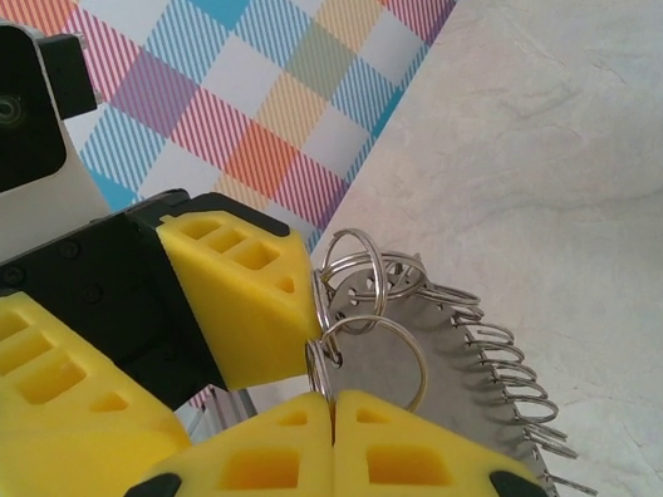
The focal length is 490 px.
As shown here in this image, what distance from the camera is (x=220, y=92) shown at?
69.0 cm

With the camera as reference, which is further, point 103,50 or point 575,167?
point 103,50

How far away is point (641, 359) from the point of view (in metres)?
0.30

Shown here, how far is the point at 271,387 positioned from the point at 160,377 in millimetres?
502

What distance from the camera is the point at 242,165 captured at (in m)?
0.72

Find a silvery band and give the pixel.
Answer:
(456,369)

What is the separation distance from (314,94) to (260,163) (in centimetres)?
13.4

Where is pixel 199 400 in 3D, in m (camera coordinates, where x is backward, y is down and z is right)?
(-0.794, 0.244, -0.212)

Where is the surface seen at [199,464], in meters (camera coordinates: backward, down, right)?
(-0.067, 0.029, -0.018)

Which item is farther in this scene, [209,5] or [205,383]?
[209,5]

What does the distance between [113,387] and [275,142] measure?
67.1 cm

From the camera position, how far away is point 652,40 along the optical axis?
1.311 ft

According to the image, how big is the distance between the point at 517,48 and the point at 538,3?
0.209 ft

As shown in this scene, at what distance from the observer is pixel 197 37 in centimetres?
66.2

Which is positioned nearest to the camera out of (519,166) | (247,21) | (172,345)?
(172,345)

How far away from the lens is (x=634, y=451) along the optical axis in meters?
0.28

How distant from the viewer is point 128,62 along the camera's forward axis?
25.08 inches

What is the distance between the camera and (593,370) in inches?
12.49
